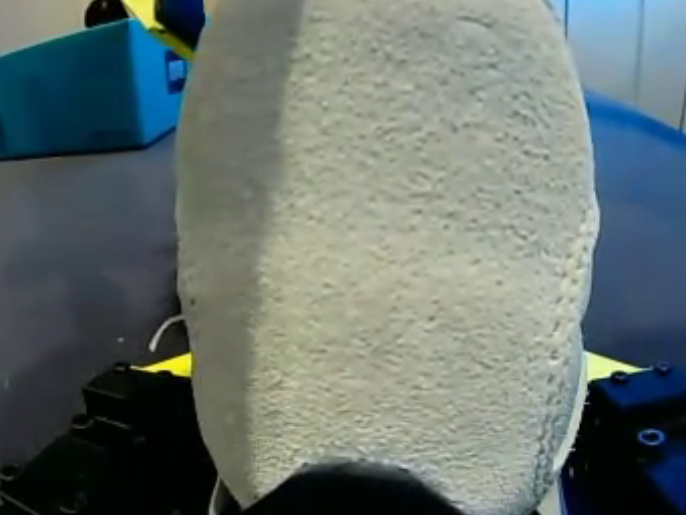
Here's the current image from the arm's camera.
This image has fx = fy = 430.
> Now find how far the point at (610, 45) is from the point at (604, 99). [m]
Around 1.656 meters
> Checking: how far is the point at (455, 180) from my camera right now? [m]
Around 0.048 meters
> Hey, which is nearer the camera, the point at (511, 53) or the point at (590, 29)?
The point at (511, 53)
